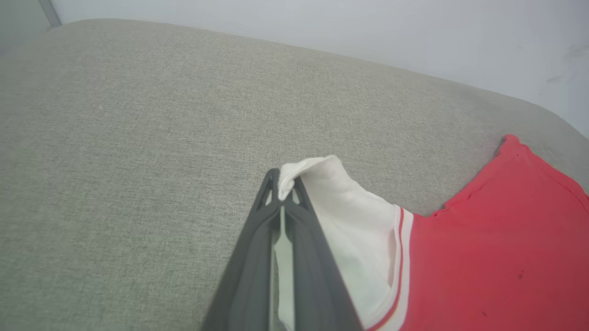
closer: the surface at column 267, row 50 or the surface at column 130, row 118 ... The surface at column 130, row 118
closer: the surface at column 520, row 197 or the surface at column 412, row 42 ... The surface at column 520, row 197
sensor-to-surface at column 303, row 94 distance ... 29.9 cm
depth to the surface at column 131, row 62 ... 28.4 cm
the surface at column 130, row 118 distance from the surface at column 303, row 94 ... 19.8 cm
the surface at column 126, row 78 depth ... 25.9 cm
